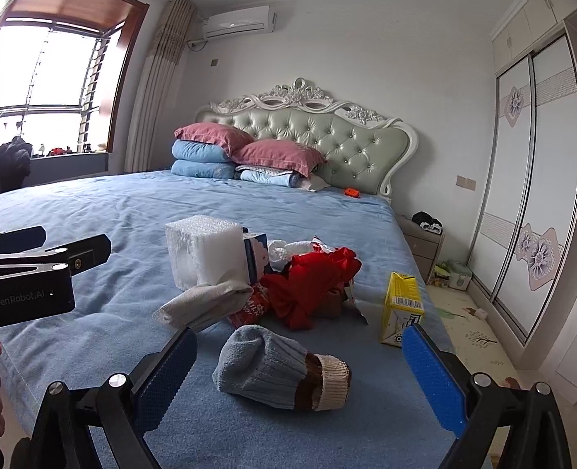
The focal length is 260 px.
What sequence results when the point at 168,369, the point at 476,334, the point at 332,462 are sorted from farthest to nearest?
the point at 476,334
the point at 332,462
the point at 168,369

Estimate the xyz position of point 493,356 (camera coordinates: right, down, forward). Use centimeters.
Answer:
(109.6, 62.5, 91.0)

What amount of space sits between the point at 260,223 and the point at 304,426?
1.846 feet

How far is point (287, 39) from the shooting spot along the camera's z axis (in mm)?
2018

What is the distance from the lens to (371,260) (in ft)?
1.71

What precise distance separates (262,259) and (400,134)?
201.3 centimetres

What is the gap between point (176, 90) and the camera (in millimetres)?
2382

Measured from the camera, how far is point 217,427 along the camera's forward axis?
11.8 cm

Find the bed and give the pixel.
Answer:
[93, 201]

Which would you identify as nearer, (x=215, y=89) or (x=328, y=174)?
(x=328, y=174)

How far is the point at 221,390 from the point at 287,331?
110 mm

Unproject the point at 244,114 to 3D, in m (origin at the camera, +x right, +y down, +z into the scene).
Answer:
(-0.427, -1.159, 2.235)

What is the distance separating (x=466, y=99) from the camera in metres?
1.63

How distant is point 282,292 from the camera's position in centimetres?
24.9

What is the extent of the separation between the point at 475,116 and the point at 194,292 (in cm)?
252.3

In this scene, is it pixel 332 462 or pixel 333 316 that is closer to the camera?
pixel 332 462

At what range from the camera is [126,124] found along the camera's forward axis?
194.4cm

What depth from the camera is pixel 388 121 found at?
1.87 meters
